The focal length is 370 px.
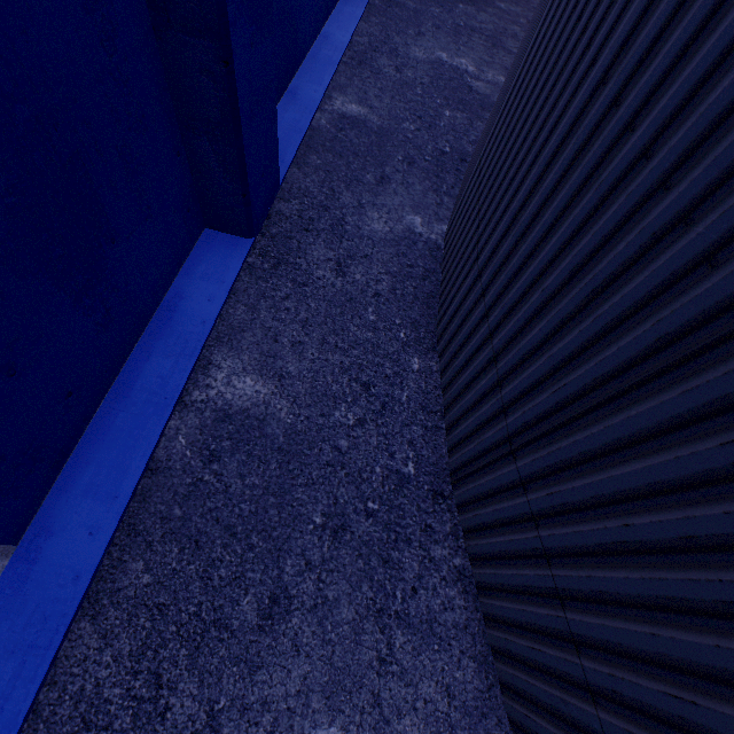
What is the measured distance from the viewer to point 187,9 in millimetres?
2270

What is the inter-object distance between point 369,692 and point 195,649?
1.11m

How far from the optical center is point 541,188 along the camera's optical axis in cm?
210

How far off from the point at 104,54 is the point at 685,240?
9.82ft

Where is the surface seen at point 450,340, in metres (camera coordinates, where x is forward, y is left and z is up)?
(3.31, -0.75, 0.24)

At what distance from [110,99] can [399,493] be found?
3.23m

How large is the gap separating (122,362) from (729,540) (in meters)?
3.59

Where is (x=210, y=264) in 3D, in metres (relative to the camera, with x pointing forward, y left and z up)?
(3.58, 1.53, 1.00)

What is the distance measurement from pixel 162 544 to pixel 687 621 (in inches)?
109

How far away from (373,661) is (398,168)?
17.2ft

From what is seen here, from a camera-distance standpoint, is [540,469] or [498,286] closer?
[540,469]

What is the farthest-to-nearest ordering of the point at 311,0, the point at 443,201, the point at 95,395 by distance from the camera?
1. the point at 311,0
2. the point at 443,201
3. the point at 95,395

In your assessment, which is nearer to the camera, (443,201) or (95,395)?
(95,395)

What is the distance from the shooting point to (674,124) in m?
1.31

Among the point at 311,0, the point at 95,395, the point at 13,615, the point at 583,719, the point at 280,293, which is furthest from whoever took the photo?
the point at 311,0

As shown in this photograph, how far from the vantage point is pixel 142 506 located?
2557mm

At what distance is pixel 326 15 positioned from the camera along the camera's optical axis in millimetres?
6383

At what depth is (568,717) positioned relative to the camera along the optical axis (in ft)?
5.94

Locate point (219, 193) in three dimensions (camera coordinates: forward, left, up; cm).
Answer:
(339, 136, 161)

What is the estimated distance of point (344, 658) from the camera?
7.70 feet

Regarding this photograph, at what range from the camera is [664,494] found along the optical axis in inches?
50.7

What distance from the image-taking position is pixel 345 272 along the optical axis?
389 cm
